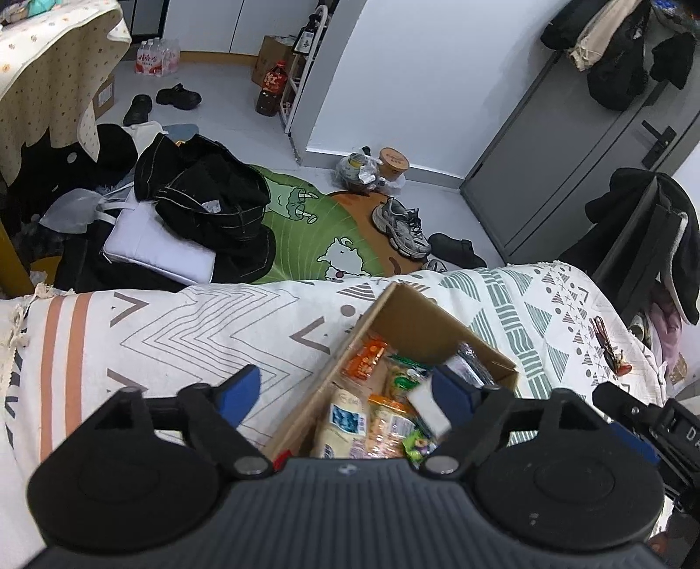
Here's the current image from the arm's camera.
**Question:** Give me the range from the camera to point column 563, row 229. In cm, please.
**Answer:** Point column 563, row 229 sits about 114 cm away.

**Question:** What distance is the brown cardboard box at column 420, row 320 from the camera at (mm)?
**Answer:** Maybe 303 mm.

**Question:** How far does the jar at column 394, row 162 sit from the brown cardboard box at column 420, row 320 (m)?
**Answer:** 1.07 m

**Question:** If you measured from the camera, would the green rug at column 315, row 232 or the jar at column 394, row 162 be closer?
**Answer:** The green rug is nearer the lens.

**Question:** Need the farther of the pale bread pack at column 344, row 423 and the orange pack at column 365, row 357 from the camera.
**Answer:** The orange pack is further away.

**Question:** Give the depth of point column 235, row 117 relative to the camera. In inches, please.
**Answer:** The camera is 51 in from point column 235, row 117.

